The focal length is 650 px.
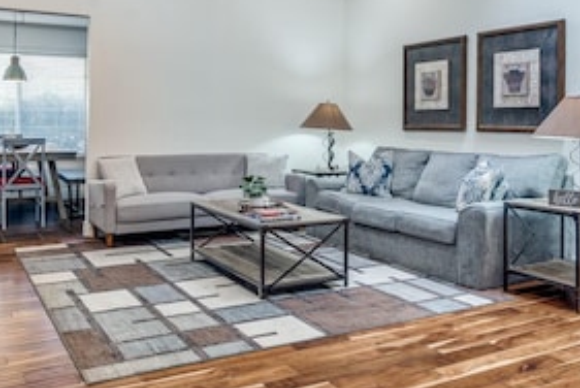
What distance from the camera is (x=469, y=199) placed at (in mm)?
4721

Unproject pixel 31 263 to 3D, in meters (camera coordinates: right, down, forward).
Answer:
(-1.98, 0.50, 5.35)

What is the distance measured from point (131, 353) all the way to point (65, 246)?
2.90 meters

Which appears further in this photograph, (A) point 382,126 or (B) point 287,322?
(A) point 382,126

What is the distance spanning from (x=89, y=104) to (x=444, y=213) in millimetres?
3517

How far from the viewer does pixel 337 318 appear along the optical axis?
3.83m

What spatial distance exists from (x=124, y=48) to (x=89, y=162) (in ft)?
3.77

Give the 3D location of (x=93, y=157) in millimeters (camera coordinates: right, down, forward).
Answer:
(-1851, -373, 6388)

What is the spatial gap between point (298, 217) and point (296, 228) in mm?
213

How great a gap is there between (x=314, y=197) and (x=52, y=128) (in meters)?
4.94

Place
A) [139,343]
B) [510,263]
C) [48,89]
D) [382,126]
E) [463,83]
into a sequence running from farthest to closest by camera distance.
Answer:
[48,89], [382,126], [463,83], [510,263], [139,343]

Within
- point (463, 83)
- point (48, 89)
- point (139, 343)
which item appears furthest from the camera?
point (48, 89)

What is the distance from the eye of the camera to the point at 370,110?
720 cm

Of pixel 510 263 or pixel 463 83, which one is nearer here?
pixel 510 263

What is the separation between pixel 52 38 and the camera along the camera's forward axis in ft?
30.2

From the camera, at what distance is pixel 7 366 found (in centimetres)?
325

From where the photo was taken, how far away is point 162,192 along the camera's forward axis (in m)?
6.37

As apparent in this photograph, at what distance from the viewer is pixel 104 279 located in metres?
4.77

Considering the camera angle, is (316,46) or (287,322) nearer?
(287,322)

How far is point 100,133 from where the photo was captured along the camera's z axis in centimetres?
639

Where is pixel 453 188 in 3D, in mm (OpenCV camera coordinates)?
(1350, -54, 5348)

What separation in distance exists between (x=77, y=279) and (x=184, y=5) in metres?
3.16

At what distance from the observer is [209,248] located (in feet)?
17.6
